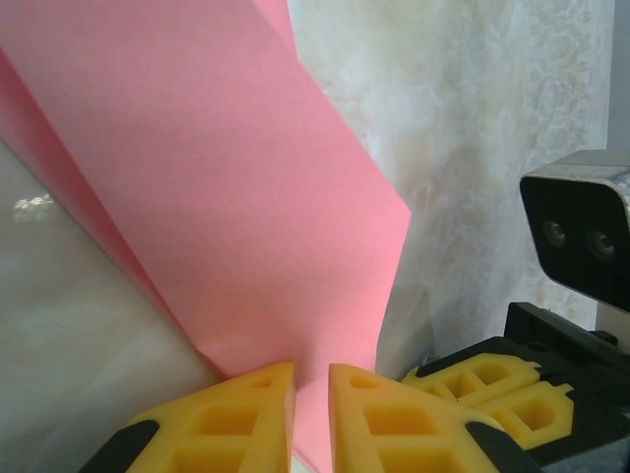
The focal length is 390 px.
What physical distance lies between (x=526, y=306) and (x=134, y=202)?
0.459ft

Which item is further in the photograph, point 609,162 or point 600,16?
point 600,16

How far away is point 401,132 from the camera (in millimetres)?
130

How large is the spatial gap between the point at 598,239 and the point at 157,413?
0.385 ft

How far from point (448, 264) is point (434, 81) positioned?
0.242 ft

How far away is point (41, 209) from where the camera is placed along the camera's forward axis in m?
0.06

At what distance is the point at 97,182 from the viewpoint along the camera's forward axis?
2.46 inches

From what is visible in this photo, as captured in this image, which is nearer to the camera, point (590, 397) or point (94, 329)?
point (94, 329)

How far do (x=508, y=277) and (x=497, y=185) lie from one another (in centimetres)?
5.9

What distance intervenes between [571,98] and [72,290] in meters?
0.36

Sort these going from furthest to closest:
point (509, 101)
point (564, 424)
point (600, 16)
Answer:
point (600, 16)
point (509, 101)
point (564, 424)

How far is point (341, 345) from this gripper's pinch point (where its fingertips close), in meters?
0.01

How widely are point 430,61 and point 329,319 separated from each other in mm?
102

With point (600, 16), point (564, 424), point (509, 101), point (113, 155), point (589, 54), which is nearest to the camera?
point (113, 155)

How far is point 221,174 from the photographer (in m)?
0.08

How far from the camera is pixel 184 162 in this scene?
7.0 cm

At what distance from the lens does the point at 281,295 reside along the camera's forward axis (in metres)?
0.09

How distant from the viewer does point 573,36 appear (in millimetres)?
289

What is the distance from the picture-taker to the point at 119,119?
0.203 ft

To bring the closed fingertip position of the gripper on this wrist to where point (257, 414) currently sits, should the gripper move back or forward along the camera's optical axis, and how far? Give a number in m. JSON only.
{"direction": "back", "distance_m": 0.025}

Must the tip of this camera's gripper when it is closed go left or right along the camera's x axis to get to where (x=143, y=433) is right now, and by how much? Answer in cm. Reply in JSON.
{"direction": "left", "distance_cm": 2.7}

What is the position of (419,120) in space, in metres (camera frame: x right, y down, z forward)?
(0.040, -0.043, 0.138)

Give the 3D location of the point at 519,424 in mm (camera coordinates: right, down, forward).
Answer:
(50, 44, 92)

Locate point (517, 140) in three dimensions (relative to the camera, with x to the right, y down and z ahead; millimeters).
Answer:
(117, -56, 216)

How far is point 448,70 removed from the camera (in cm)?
15.1

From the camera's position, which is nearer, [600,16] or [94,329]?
[94,329]

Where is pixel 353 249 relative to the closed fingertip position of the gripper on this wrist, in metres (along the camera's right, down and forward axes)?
(0.012, -0.032, 0.012)
